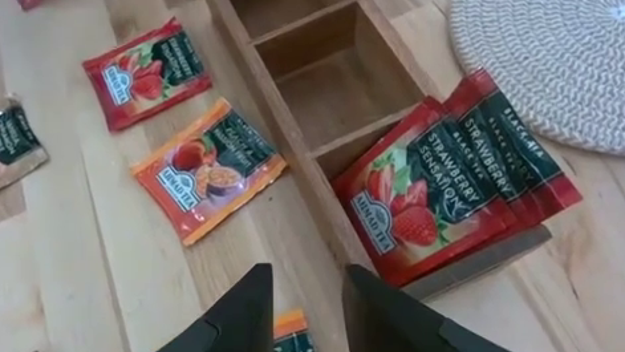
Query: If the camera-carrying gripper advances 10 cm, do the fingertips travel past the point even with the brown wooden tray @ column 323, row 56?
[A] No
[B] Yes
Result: A
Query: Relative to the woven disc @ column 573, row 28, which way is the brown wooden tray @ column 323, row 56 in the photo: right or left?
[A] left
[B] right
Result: A
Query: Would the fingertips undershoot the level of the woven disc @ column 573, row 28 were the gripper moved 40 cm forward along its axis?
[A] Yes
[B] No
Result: B
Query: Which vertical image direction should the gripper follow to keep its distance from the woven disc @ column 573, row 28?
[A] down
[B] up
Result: A
